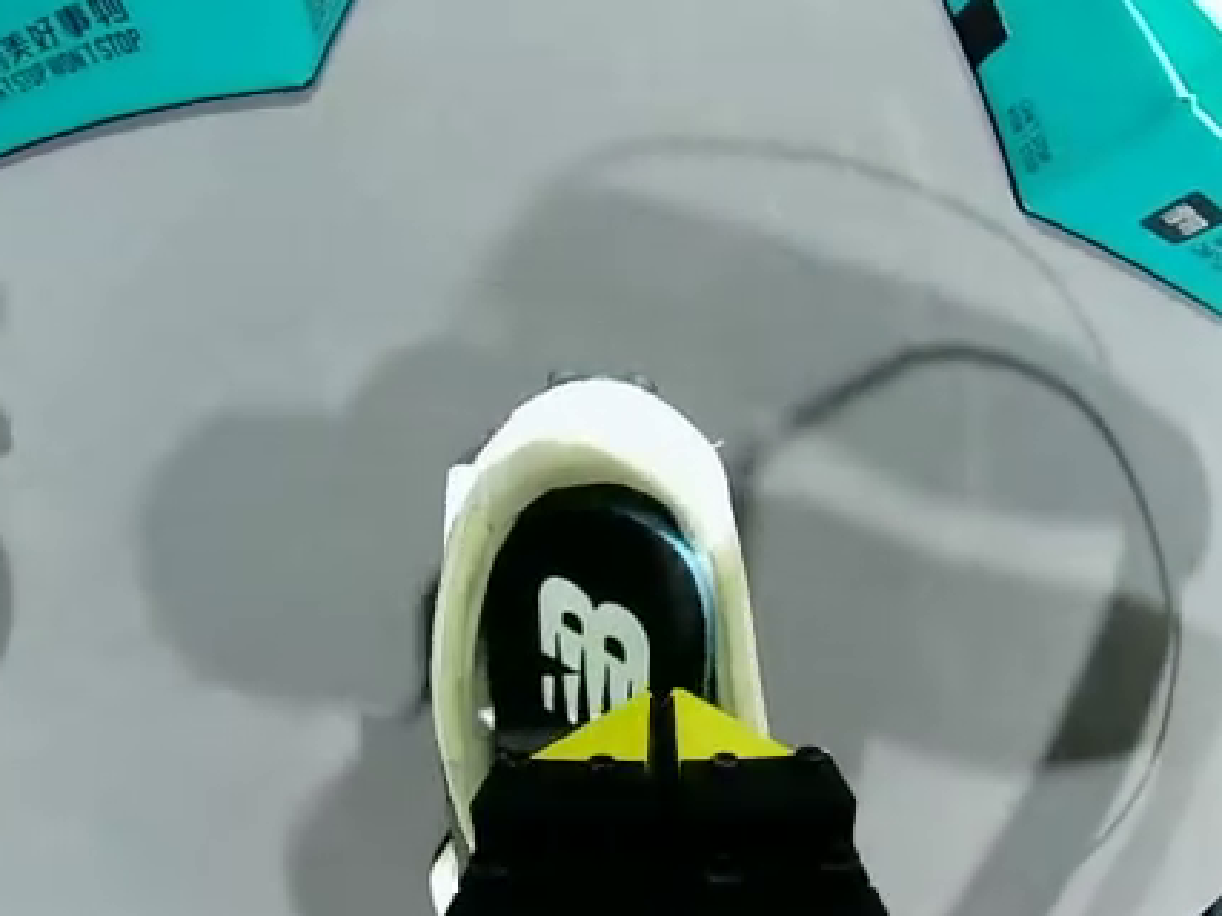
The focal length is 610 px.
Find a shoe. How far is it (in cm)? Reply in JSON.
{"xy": [596, 591], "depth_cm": 13.2}
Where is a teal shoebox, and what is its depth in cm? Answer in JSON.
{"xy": [1080, 61], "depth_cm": 22.3}
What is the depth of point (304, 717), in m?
0.184
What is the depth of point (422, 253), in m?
0.216
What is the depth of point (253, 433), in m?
0.192
